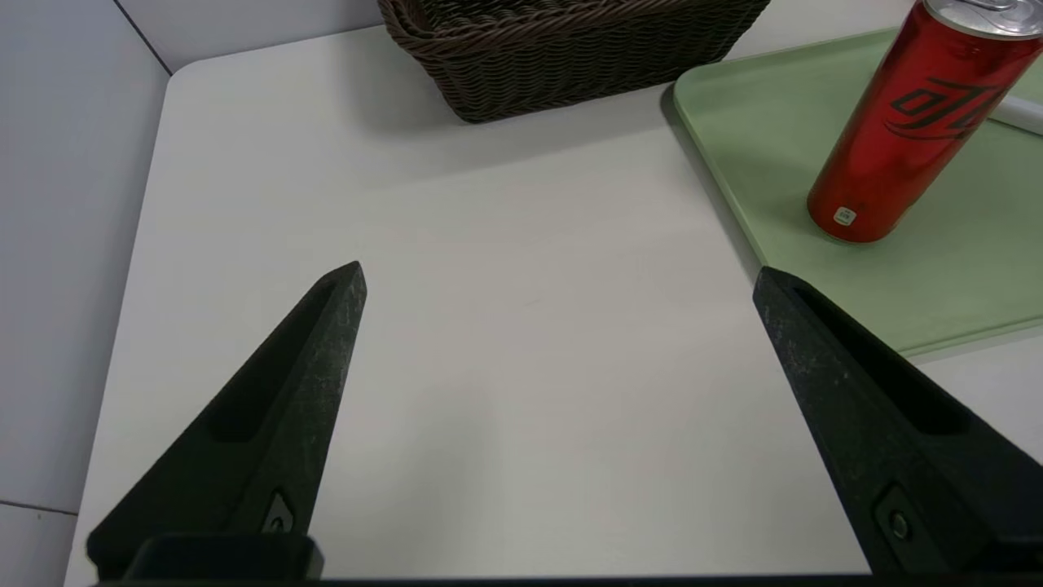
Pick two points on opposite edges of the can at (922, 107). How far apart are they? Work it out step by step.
True size ≈ 5.8 cm
Edges: (876, 69), (965, 143)
Size in the image = √((965 - 876)² + (143 - 69)²) = 116 px
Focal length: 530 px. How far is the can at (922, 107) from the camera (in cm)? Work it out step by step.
Depth = focal length × true size / size in the image = 530 × 5.8 / 116 = 26.5 cm
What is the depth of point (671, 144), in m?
0.402
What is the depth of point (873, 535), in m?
0.081
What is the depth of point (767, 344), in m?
0.313
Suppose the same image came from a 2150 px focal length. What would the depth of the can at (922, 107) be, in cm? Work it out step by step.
Depth = focal length × true size / size in the image = 2150 × 5.8 / 116 = 107.5 cm
